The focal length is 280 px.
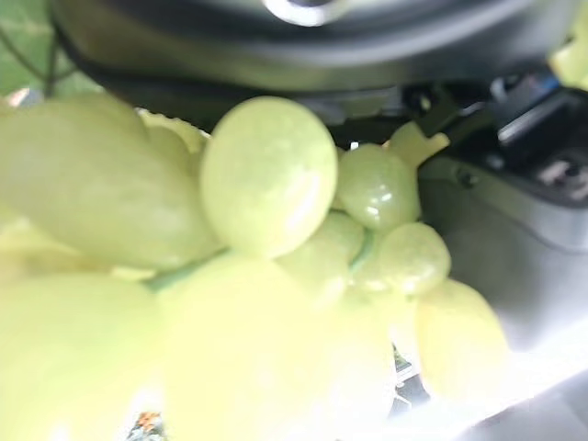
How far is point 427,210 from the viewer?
7.2 cm

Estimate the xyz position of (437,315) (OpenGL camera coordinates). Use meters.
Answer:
(0.032, -0.021, -0.069)

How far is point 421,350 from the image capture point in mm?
70

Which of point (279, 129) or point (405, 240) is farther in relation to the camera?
point (405, 240)

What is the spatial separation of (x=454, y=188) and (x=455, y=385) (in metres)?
0.047

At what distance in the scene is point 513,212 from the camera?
0.188ft

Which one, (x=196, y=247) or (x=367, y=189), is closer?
(x=196, y=247)

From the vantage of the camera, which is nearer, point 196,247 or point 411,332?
point 196,247

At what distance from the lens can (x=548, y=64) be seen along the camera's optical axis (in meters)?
0.052

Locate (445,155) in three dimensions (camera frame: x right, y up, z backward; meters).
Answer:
(0.031, 0.018, -0.063)

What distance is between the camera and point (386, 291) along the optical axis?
7.3cm

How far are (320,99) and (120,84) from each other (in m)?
0.038

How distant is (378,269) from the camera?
7.3 cm

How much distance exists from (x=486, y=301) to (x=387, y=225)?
1.20 inches

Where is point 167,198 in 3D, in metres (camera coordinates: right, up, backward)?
(-0.025, 0.006, -0.048)

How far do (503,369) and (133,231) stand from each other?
3.29 inches

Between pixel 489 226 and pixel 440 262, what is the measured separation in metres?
0.013

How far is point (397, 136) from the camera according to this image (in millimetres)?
82

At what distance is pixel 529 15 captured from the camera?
0.041 meters

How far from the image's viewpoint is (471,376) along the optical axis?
65 mm

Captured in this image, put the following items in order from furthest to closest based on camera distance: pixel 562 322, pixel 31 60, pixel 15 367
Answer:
pixel 31 60
pixel 562 322
pixel 15 367

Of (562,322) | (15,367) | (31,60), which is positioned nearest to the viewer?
(15,367)
